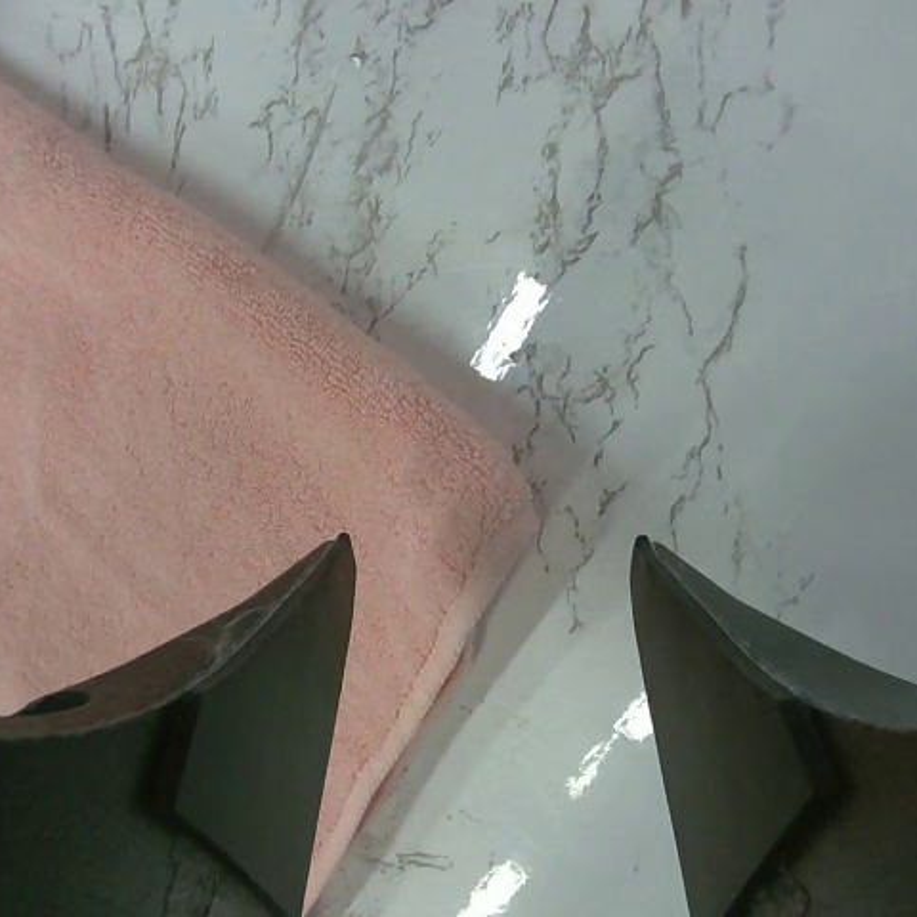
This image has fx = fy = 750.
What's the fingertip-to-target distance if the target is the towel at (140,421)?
Approximately 134 millimeters.
